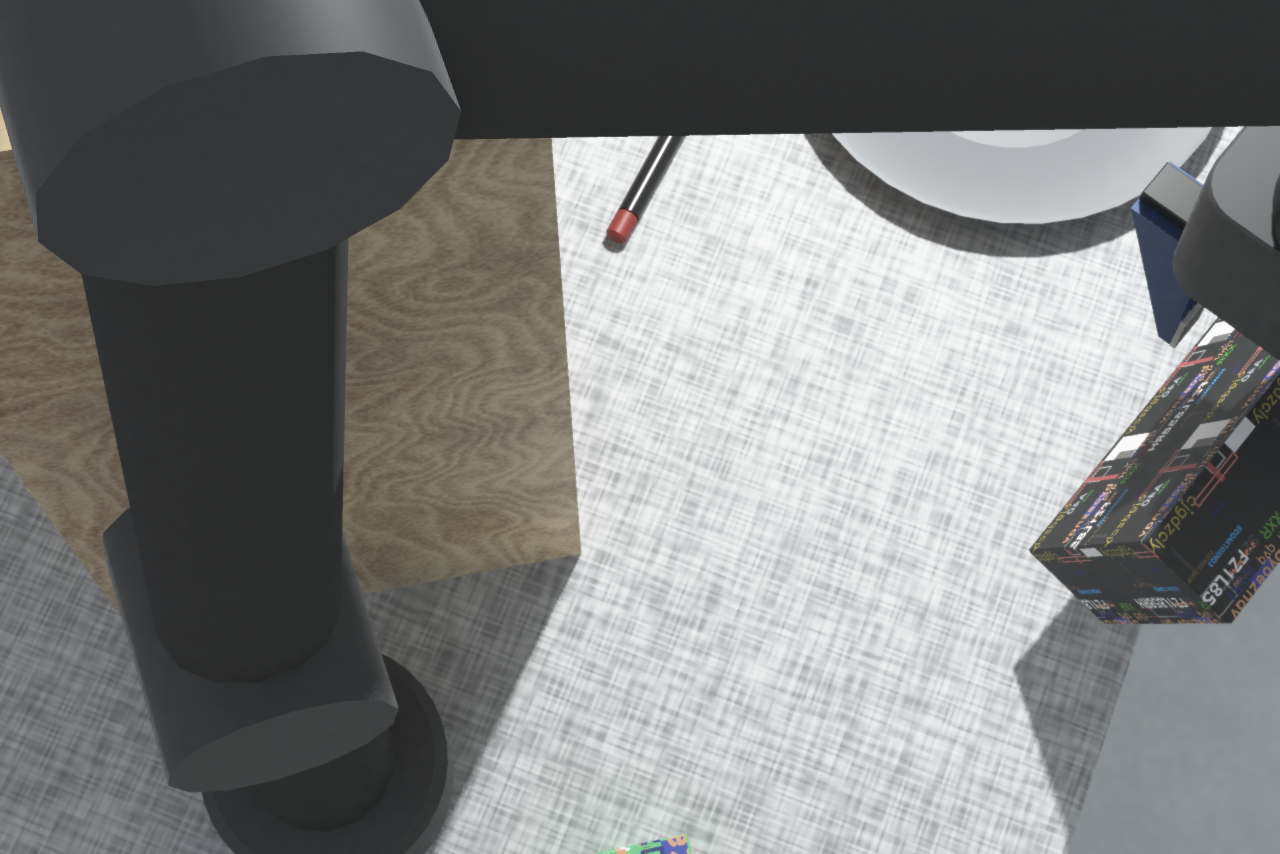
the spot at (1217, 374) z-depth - 79.7 centimetres
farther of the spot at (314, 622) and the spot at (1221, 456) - the spot at (1221, 456)
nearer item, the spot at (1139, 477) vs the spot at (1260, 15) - the spot at (1260, 15)
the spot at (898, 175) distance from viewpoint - 89.5 centimetres
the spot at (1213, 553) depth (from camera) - 73.9 centimetres
